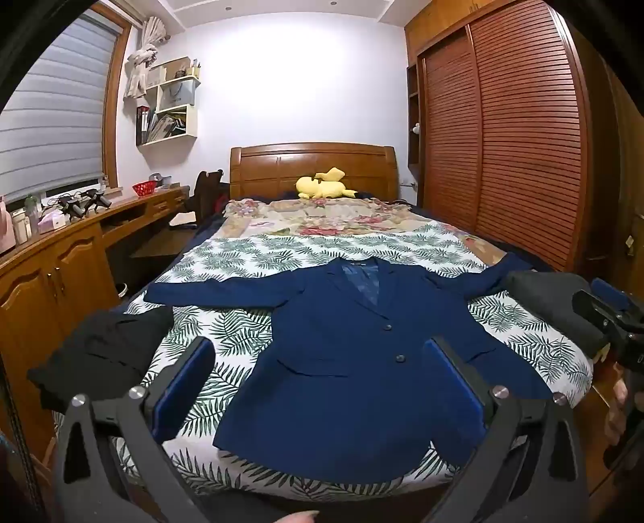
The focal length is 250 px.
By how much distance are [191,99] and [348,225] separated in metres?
1.757

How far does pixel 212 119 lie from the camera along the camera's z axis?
1.785 metres

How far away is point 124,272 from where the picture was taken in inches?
46.41

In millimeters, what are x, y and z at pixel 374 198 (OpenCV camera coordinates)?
(451, -565, 1918)

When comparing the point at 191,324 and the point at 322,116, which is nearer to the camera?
the point at 191,324

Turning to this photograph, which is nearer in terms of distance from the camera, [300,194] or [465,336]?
[465,336]

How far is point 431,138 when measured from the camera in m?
1.568

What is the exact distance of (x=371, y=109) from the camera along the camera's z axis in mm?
1911

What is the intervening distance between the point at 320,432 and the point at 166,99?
2.454 m

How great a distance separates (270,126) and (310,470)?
7.465ft

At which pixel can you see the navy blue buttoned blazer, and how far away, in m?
(354, 362), 0.405 m

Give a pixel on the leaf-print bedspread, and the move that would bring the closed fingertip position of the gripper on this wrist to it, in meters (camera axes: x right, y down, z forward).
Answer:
(242, 258), offset (-0.291, -0.073, 0.770)

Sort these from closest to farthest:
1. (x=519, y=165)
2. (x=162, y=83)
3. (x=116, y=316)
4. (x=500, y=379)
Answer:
(x=500, y=379) → (x=116, y=316) → (x=519, y=165) → (x=162, y=83)

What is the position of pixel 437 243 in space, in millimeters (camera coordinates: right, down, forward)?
(527, -108, 1015)

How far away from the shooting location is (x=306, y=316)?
1.776 ft

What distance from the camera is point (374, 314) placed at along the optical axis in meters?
0.555

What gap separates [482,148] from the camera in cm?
102.6

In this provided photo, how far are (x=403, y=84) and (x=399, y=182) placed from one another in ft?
3.405

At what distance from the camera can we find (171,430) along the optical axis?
0.206ft
